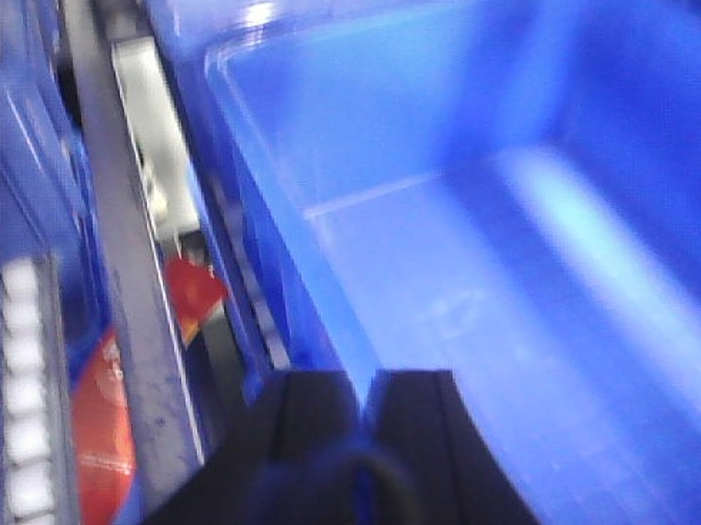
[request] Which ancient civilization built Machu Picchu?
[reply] Machu Picchu was built by the Inca.
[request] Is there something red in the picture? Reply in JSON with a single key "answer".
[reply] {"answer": "yes"}
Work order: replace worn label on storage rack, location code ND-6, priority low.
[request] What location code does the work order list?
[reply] The work order lists location code ND-6.
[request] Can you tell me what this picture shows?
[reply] A blurry close-up looks into an empty-looking blue bin, with dark gripper fingers at the bottom and a metal rail, some red items and a strip of white rollers to the left.
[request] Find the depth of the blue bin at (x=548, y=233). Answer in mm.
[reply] 514
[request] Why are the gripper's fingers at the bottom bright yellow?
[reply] They're actually dark, nearly black.
